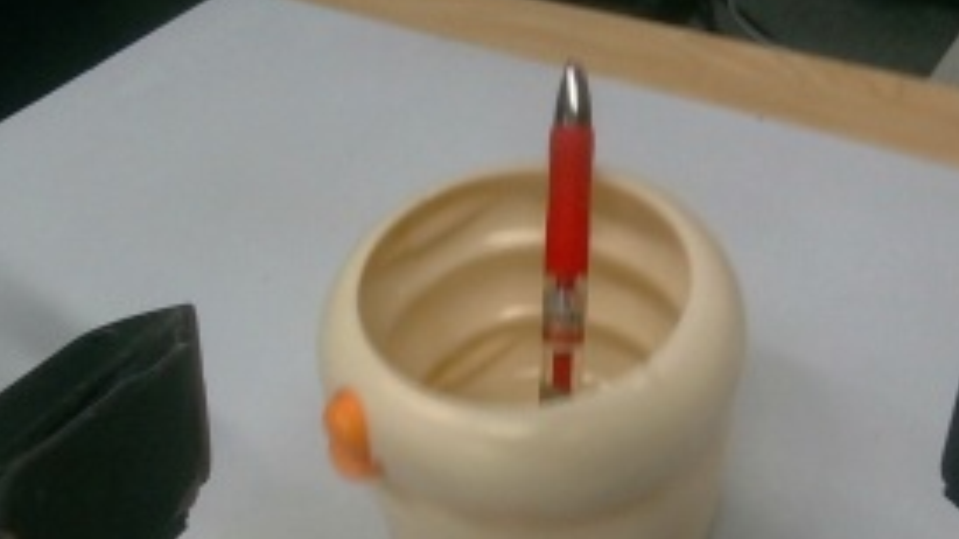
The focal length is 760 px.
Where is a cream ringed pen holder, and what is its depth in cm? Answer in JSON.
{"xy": [551, 498], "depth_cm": 15.7}
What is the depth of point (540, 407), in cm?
15.1
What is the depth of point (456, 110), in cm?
40.5
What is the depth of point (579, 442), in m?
0.152
